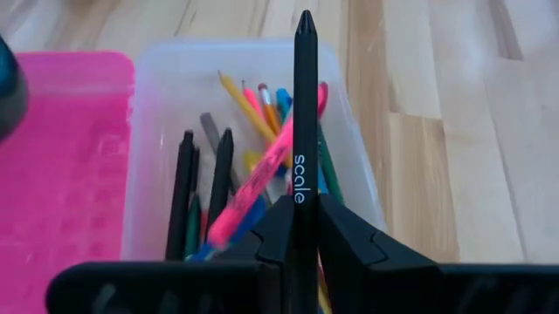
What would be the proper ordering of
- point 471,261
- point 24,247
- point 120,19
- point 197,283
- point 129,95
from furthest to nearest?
point 120,19
point 129,95
point 471,261
point 24,247
point 197,283

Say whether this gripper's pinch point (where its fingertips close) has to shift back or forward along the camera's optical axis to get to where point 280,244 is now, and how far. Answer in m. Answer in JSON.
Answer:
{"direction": "back", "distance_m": 0.043}

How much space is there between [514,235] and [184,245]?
216 millimetres

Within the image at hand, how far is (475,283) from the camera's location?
35 mm

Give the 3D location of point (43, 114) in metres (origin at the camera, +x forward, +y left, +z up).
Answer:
(0.196, 0.167, 0.032)

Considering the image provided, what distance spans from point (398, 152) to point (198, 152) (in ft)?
0.473

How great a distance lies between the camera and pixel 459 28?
273 millimetres

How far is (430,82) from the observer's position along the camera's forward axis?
0.792 feet

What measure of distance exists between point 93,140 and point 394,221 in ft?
0.693

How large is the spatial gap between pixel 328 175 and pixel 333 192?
0.011m

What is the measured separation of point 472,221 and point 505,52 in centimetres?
17.8

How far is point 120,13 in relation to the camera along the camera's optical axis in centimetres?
24.8

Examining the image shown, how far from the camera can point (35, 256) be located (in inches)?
6.27

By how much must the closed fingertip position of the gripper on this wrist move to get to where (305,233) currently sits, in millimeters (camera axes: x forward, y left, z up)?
(-13, 2, -6)

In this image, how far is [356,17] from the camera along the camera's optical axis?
0.879ft

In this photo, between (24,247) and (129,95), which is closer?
(24,247)

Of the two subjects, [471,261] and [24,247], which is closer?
[24,247]

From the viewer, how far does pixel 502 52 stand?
263 mm

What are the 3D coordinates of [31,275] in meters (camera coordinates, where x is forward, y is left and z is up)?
(0.155, 0.139, -0.064)

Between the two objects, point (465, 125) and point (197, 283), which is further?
point (465, 125)

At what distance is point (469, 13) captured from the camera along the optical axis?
284mm

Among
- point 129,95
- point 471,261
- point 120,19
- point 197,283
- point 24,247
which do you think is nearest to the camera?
point 197,283

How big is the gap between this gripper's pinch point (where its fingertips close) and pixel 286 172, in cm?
6.3

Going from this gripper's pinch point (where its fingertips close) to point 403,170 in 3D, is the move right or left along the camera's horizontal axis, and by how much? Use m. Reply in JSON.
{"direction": "right", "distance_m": 0.079}

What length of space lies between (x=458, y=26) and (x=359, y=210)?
222 millimetres

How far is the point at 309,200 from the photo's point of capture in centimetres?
10.0

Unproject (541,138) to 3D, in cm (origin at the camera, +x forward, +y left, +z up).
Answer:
(22.6, -21.0, 1.8)
